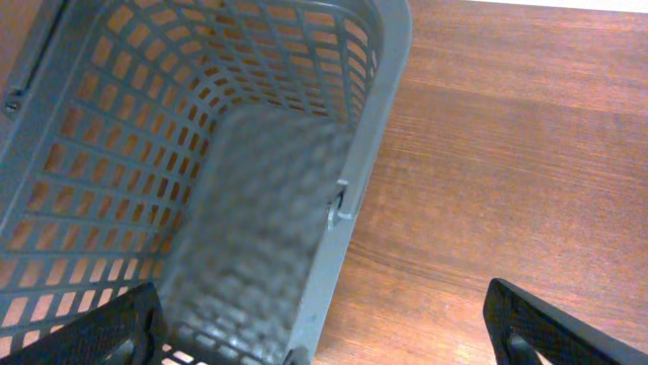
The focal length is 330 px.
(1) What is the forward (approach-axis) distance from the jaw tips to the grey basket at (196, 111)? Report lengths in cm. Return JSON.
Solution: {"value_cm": 38.2}
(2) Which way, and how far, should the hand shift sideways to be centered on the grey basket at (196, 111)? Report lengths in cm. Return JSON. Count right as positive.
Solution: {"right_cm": -17.7}
